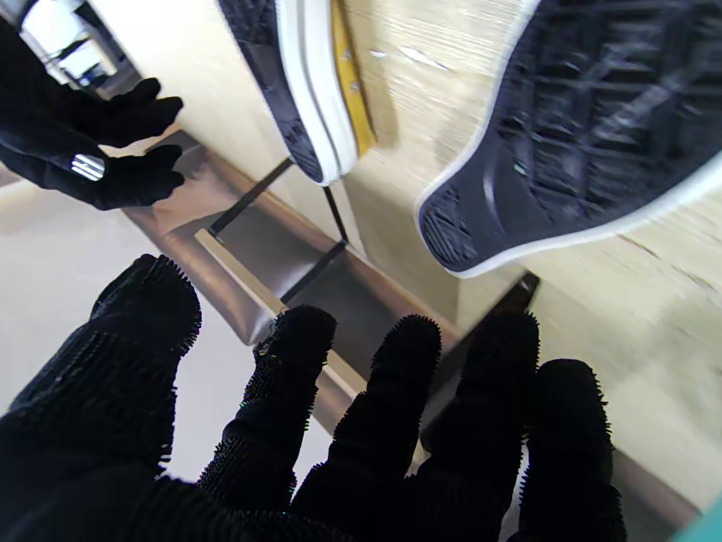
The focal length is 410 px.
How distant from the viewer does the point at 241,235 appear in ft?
2.34

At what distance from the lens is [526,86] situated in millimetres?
161

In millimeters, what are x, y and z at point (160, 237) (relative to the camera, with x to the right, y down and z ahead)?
(-356, -59, 695)

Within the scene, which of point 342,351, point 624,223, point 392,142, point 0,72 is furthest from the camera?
point 342,351

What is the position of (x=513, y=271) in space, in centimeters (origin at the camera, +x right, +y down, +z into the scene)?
(12.2, 0.1, 35.3)

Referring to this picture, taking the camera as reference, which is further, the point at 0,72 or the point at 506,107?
the point at 0,72

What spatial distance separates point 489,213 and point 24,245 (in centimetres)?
81.9

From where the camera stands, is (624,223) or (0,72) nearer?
(624,223)

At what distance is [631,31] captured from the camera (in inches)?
5.04

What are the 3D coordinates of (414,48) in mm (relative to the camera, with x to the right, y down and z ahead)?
(31, -132, 256)

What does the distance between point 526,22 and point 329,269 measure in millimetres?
513

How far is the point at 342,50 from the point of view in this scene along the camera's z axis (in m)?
0.28

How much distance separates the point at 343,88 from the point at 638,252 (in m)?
0.21

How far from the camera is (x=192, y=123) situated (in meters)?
0.80

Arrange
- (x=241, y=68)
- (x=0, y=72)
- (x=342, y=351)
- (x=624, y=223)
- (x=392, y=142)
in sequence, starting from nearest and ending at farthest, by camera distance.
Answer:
(x=624, y=223) < (x=0, y=72) < (x=392, y=142) < (x=241, y=68) < (x=342, y=351)

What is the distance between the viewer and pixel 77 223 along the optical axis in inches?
27.73

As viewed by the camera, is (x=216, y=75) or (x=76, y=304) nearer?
(x=216, y=75)

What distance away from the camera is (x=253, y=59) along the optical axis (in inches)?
11.37

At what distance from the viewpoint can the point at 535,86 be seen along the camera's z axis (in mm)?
158

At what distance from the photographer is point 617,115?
0.14 meters

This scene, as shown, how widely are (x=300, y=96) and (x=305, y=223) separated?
42.5 cm

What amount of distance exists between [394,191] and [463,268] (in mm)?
162

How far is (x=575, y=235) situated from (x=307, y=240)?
1.750ft
